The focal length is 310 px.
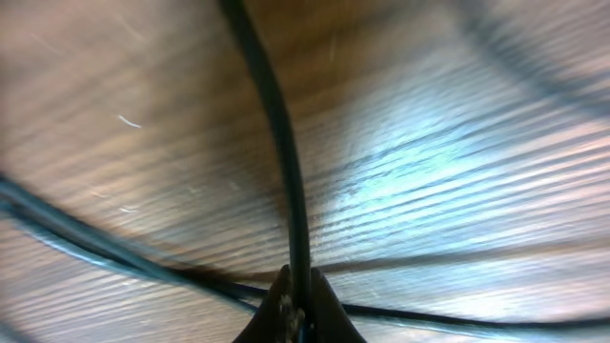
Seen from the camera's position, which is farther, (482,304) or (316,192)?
(482,304)

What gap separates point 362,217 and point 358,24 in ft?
0.191

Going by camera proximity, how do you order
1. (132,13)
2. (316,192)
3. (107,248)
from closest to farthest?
(132,13) < (316,192) < (107,248)

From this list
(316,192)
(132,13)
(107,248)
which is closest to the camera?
(132,13)

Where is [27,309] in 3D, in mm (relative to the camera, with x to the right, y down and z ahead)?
(-135, 67, 149)

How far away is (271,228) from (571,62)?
94mm

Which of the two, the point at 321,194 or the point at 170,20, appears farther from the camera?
the point at 321,194

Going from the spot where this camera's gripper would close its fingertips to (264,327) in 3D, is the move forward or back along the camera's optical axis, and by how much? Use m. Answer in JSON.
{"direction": "back", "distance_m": 0.037}

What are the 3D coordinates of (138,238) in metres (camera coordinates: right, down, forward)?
(-0.063, 0.025, 0.115)

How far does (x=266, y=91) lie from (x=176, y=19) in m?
0.027

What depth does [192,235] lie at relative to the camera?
0.112m

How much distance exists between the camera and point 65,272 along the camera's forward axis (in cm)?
13.1

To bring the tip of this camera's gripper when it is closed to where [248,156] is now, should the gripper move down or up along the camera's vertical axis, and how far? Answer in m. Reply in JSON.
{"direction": "up", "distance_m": 0.038}

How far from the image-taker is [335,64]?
0.076 m

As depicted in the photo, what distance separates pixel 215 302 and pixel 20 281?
89 mm

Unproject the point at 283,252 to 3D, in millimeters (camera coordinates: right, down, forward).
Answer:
(-8, 29, 113)

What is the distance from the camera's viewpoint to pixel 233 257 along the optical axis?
11.7 cm

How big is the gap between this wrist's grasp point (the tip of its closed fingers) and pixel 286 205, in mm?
24

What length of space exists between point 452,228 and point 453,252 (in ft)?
0.037

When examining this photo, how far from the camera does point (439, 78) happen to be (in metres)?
0.076

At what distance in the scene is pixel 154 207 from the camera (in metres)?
0.106

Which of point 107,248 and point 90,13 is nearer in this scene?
point 90,13

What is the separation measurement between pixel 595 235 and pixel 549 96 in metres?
0.056

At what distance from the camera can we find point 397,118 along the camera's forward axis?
8.2 centimetres

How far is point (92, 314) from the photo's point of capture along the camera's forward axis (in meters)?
0.147

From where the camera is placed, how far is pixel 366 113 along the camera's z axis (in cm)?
8.2

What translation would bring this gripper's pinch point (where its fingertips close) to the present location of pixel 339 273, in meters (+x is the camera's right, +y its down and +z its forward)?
(0.014, 0.005, 0.022)
